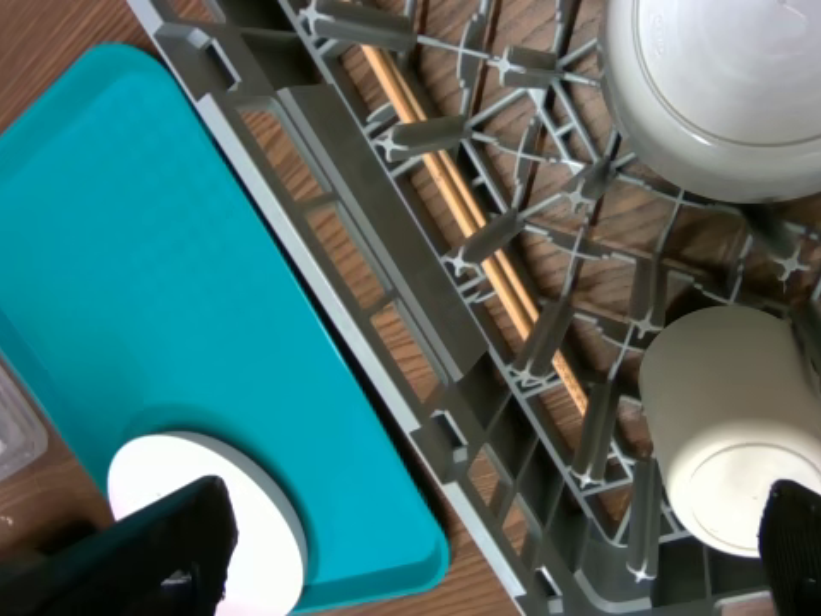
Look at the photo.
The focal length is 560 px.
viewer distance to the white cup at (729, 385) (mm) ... 194
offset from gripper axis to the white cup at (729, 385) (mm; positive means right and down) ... (82, 35)
